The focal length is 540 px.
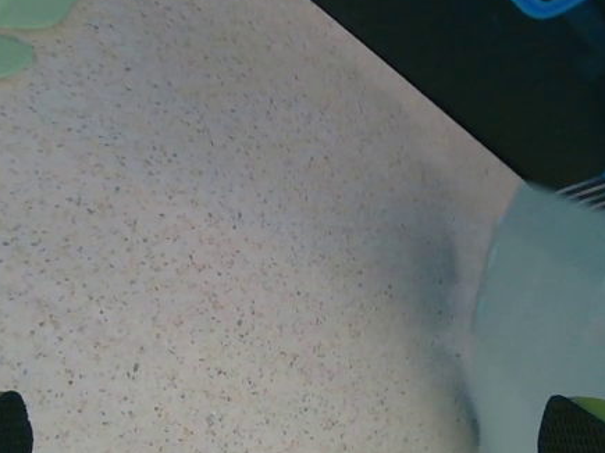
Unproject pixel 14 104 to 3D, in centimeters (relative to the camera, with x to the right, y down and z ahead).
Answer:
(-18.5, -7.8, 33.7)

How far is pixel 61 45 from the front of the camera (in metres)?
0.369

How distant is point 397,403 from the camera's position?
1.569ft

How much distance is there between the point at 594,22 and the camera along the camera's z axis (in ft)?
1.754

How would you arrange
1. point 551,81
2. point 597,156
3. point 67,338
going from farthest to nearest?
point 597,156, point 551,81, point 67,338

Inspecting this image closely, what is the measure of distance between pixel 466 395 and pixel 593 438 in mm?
494

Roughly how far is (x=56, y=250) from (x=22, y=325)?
4.9 centimetres

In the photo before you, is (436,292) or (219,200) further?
(436,292)

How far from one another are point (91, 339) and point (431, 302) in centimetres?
33.8

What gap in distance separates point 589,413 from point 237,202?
0.362 metres

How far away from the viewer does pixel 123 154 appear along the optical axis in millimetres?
376

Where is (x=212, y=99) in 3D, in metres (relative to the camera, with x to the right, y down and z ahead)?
(-0.074, -0.104, 0.440)

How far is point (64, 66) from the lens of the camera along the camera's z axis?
1.201 feet

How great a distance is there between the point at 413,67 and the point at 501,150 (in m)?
0.179

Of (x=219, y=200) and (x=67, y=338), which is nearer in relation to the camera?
(x=67, y=338)

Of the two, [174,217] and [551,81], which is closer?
[174,217]

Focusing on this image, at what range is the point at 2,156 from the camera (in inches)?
12.73

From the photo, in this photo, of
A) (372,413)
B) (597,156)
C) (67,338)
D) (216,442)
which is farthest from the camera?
(597,156)

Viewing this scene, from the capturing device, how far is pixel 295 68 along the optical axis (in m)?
0.514

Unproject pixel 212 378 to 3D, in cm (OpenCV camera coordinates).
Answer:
(-6.3, 10.5, 37.3)

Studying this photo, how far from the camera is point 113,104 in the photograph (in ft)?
1.253

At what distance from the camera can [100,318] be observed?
33.6 cm

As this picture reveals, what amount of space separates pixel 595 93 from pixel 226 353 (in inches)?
19.54
